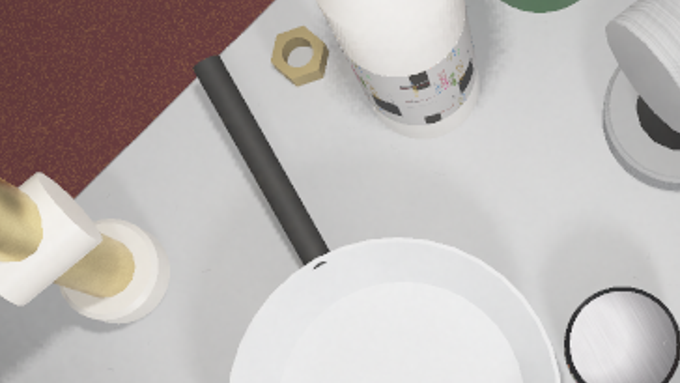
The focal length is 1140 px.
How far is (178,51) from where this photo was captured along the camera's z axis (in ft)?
5.50

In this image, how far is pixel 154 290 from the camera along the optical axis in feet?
2.88

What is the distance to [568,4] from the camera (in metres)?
0.89

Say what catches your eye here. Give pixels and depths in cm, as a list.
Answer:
- bottle [396,6]: 65.4 cm

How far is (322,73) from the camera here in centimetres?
91.2

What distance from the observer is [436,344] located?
33.56 inches
